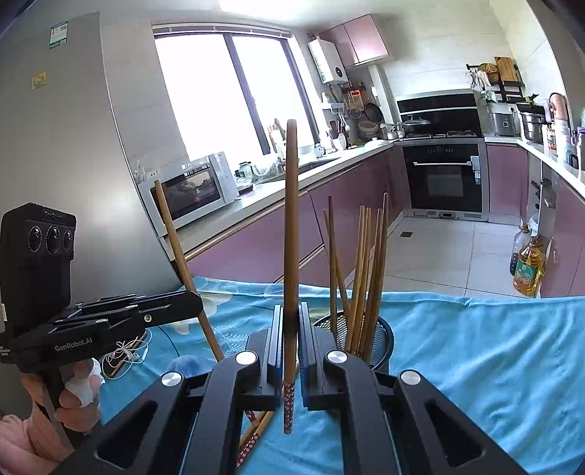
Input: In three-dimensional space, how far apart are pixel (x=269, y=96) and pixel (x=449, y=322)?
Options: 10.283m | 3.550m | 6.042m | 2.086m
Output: 2.086m
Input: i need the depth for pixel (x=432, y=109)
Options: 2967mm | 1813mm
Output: 1813mm
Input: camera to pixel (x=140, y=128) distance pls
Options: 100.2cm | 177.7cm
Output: 100.2cm
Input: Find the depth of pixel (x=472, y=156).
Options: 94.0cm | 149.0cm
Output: 149.0cm
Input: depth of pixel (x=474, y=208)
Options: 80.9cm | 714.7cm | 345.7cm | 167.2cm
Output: 167.2cm
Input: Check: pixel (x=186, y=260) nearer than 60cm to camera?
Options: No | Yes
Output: No
